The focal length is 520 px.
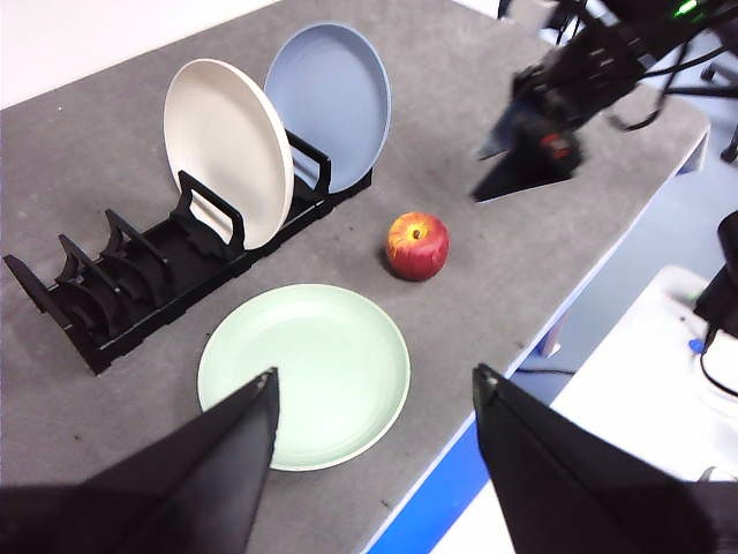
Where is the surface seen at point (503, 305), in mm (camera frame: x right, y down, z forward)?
(143, 31, 596)

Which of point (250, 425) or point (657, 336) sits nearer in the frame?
point (250, 425)

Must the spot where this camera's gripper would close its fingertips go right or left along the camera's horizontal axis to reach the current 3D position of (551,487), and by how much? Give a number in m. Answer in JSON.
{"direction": "right", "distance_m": 0.029}

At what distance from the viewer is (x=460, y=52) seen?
3.107 feet

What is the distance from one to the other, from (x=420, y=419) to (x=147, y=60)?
73.8cm

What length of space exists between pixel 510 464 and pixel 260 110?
0.472 meters

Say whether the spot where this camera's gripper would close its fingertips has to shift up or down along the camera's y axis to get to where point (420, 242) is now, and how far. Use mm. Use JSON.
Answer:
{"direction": "up", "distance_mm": 64}

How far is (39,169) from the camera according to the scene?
68.4cm

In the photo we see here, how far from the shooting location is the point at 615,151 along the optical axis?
31.07 inches

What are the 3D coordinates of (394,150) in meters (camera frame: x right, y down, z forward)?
(0.025, -0.184, 0.759)

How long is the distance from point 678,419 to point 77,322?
0.590 m

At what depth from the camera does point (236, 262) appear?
1.920 feet

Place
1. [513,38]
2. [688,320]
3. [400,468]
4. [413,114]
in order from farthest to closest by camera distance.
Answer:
[513,38], [413,114], [688,320], [400,468]

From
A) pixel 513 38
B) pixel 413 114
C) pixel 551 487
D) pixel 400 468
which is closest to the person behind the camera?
pixel 551 487

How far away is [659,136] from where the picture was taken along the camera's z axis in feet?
2.689

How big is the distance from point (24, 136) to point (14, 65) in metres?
0.112

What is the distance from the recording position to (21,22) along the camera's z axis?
71.1 centimetres

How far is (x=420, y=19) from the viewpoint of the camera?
3.328ft

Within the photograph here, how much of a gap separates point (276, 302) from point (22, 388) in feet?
0.811

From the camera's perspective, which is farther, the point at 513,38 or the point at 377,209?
the point at 513,38

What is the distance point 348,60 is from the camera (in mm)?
631

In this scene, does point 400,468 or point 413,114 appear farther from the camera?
point 413,114

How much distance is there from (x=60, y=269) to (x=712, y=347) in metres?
0.719

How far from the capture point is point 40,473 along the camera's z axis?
1.473 ft

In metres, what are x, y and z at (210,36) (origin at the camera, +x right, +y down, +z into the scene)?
(-0.294, -0.424, 0.925)

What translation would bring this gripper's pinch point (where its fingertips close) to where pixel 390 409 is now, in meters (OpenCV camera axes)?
(0.012, 0.096, 0.355)

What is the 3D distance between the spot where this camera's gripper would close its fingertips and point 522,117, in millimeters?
358
